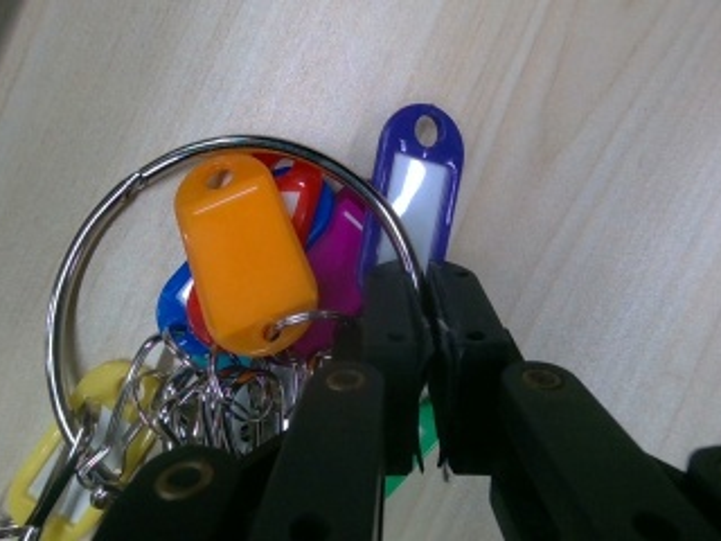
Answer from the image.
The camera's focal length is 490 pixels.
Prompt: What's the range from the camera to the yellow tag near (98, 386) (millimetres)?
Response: 115 millimetres

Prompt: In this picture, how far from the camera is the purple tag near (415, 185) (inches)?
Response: 4.0 inches

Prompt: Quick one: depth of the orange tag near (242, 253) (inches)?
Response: 3.8 inches

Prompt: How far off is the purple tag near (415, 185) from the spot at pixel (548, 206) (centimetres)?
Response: 3.7 centimetres

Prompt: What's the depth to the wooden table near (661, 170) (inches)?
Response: 4.6 inches

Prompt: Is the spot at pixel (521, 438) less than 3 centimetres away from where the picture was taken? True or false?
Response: False

